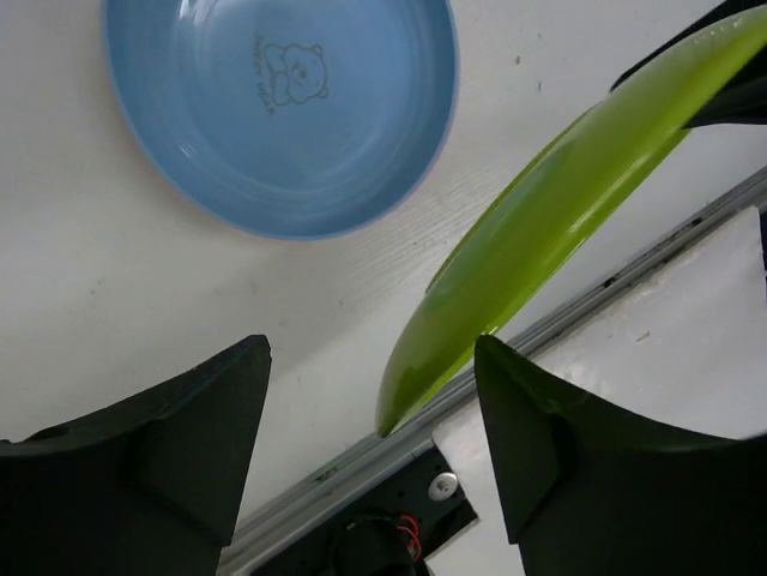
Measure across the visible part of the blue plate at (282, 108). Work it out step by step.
Physical size ≈ 18.9 cm
Edge pixels: (126, 119), (451, 119)
Size in the image = 451 - 126 = 325 px
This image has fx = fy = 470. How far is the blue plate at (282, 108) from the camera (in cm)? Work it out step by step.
Depth = focal length · physical size / size in the image = 470 · 18.9 / 325 = 27.3 cm
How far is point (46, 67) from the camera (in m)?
0.247
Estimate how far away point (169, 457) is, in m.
0.086
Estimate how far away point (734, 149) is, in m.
0.443
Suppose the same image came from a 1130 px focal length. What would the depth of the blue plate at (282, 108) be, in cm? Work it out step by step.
Depth = focal length · physical size / size in the image = 1130 · 18.9 / 325 = 65.7 cm
